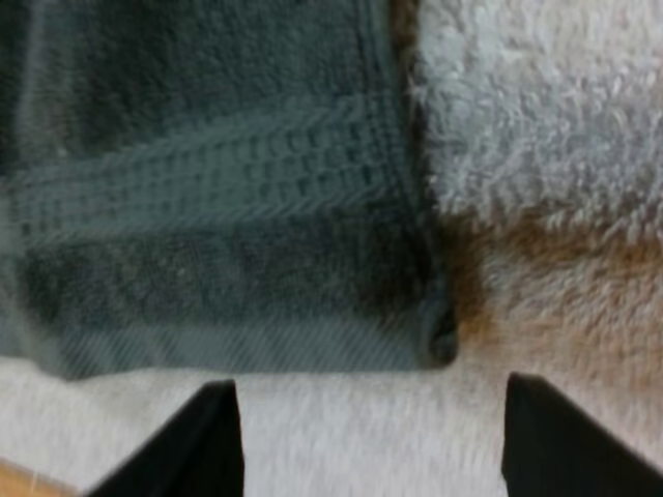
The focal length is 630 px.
- the surface at <584, 353> vs the surface at <294, 466> farther: The surface at <294, 466>.
- the towel seen at <208, 198> to the surface at <294, 466> dist: 9.0 cm.
- distance camera to the surface at <405, 477>: 17.8 cm.
- the towel seen at <208, 198> depth estimate: 16.6 cm.
- the surface at <18, 252> distance from viewpoint: 21.3 cm.
- which nearer the surface at <161, 295> or the surface at <166, 37>: The surface at <166, 37>.
